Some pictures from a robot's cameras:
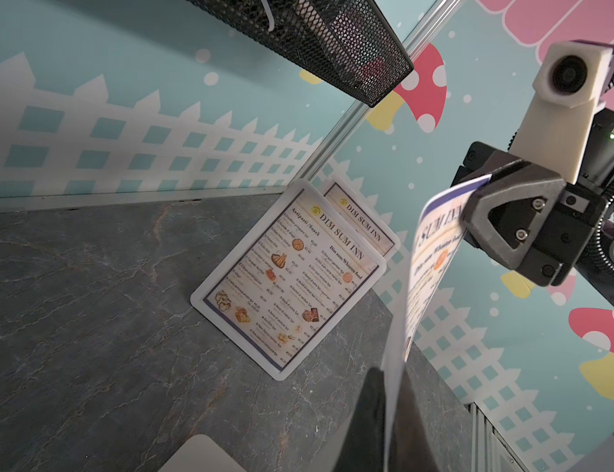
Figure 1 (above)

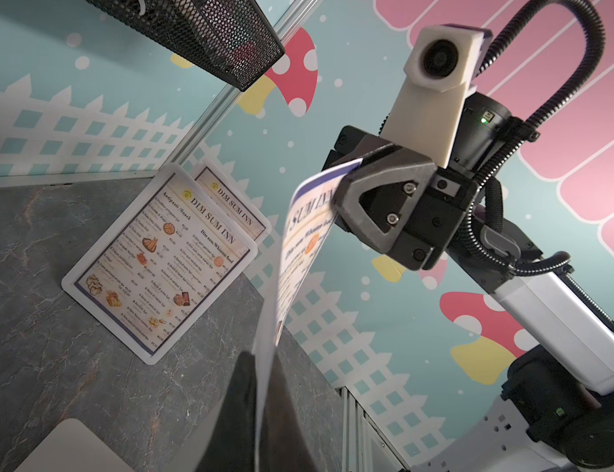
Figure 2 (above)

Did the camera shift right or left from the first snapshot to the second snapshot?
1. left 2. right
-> 2
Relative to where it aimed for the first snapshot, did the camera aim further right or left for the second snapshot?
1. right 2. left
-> 1
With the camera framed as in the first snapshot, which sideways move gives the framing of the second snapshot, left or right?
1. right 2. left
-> 1
